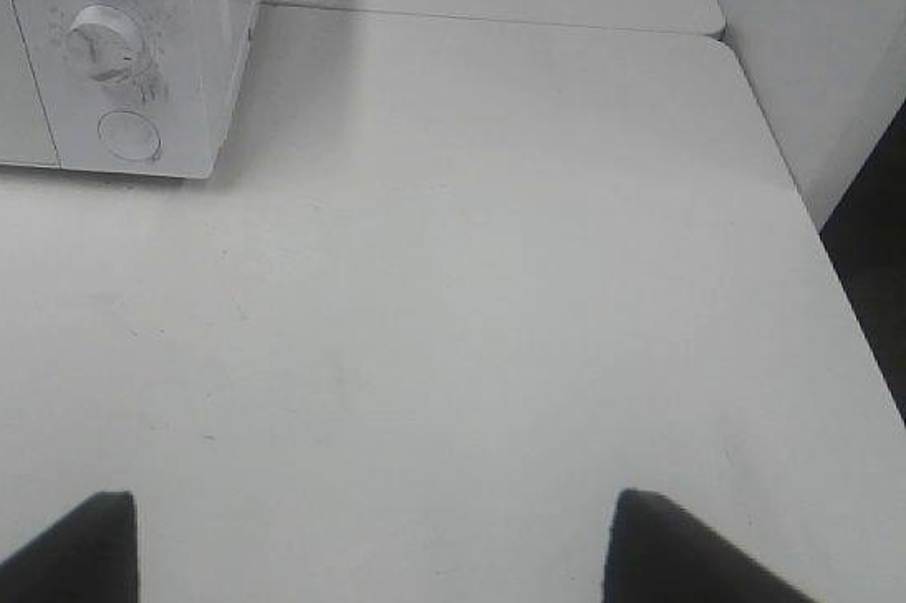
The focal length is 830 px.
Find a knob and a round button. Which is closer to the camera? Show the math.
Knob: pixel (105, 37), depth ≈ 42.4 cm
Round button: pixel (128, 135), depth ≈ 49.1 cm
Depths: 42.4 < 49.1
Closer to the camera: knob
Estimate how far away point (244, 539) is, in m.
0.380
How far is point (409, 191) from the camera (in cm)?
54.5
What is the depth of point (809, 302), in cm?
50.1
